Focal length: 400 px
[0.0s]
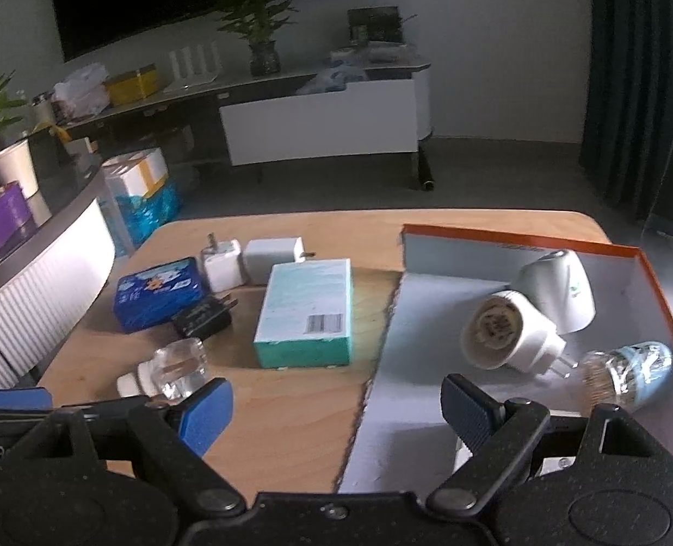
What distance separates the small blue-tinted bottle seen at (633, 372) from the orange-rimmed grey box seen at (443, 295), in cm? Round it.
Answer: 17
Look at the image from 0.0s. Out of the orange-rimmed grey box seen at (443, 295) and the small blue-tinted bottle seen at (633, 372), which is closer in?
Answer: small blue-tinted bottle
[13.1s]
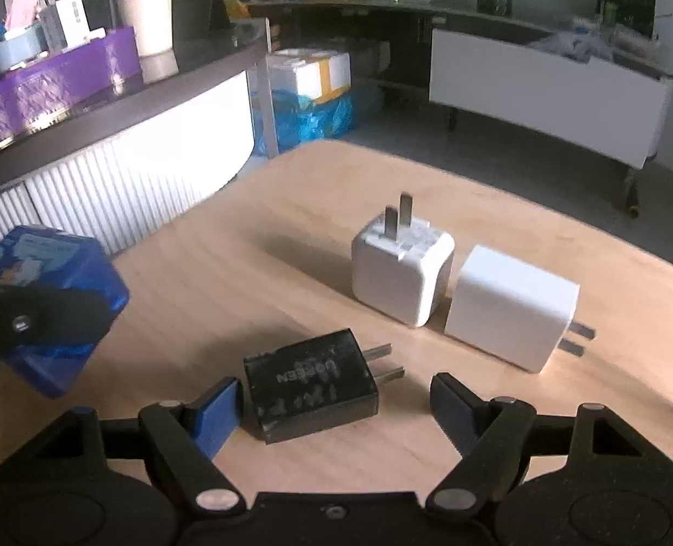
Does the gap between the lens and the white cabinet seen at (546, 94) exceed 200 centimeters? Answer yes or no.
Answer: no
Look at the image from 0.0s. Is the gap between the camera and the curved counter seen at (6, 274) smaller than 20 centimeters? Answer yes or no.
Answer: no
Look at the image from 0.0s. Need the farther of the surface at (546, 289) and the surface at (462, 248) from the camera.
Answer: surface at (462, 248)
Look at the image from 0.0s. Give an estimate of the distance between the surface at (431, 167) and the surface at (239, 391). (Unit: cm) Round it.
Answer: 132
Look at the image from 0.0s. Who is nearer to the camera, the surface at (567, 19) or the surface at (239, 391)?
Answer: surface at (239, 391)
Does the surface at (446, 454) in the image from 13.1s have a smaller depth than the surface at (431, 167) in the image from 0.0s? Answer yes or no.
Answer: yes
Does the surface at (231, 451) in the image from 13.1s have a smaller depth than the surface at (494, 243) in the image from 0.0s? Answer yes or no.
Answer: yes
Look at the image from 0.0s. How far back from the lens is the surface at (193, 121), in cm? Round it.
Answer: 146
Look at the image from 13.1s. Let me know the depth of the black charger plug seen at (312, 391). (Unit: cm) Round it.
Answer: 13
